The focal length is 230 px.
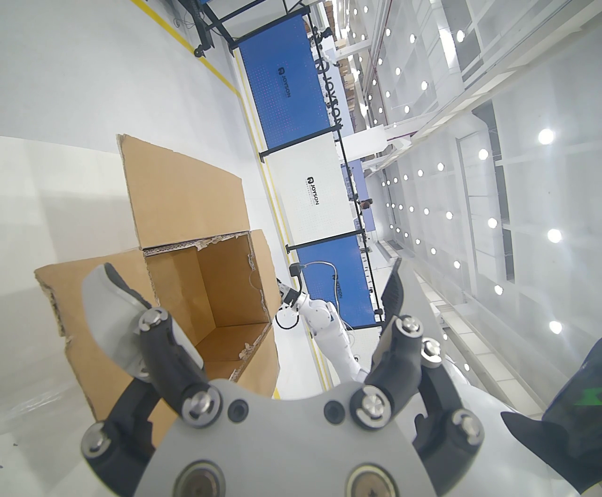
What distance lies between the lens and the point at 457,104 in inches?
160.18

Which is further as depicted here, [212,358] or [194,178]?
[212,358]

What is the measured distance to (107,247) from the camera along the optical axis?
0.349m

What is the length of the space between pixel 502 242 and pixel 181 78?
238.15 inches

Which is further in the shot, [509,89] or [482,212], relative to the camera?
[482,212]

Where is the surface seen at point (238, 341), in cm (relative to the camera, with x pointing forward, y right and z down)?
(47.1, -10.4, 18.7)

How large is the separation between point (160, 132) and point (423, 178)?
7058 millimetres

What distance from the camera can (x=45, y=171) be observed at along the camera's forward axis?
0.283 metres

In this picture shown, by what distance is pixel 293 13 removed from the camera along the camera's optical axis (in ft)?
8.172

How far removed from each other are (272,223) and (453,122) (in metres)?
5.097

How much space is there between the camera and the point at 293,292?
2.512ft

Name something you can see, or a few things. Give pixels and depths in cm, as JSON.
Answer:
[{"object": "box", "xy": [188, 198], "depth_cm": 30.8}]

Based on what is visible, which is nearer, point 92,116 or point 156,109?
point 92,116

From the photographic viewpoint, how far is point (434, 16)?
155.01 inches

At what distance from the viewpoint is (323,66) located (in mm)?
2696

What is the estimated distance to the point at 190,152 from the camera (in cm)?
163.1

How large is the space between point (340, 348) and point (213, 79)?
2741 millimetres

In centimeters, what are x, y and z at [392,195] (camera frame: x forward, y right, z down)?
(702.7, 328.2, -179.7)
